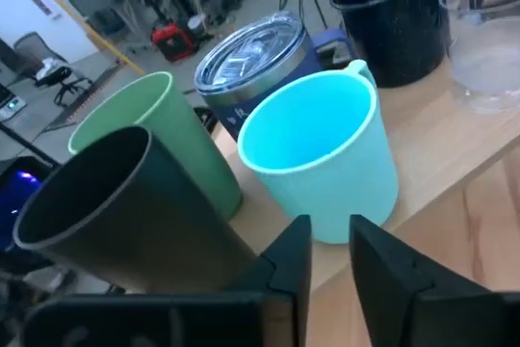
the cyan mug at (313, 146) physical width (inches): 2.9
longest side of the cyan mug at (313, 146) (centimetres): 11.3
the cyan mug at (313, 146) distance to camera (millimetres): 233
